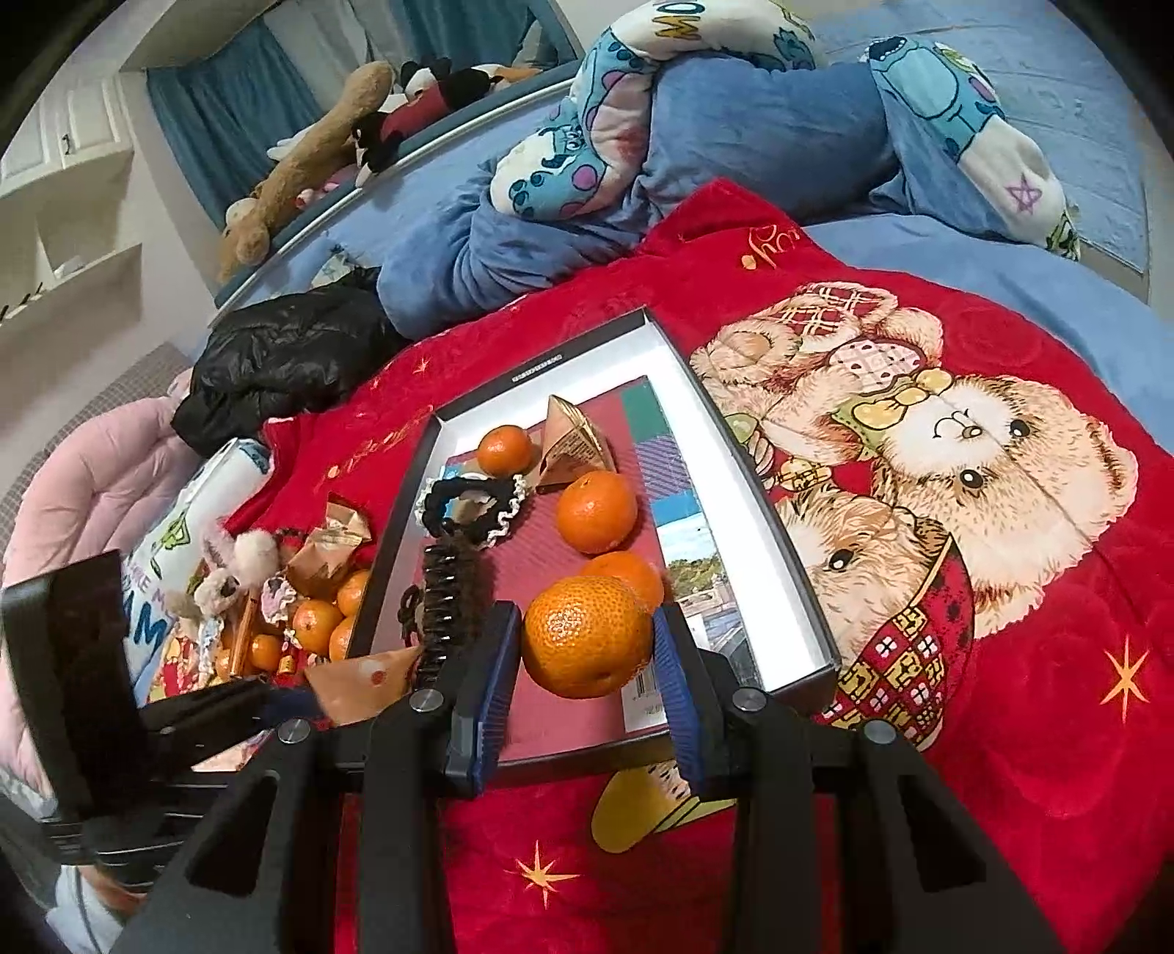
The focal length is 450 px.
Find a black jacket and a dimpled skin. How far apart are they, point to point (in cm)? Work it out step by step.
Black jacket: at (283, 356), depth ≈ 71.5 cm
Dimpled skin: at (588, 630), depth ≈ 10.8 cm
Difference across the image ≈ 67.3 cm
Depth difference = 71.5 − 10.8 = 60.7 cm
Straight-line distance = √(difference across the image² + depth difference²) = √(67.3² + 60.7²) = 90.6 cm
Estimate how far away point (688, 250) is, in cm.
45.0
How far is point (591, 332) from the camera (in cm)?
35.4
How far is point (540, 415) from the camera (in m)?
0.36
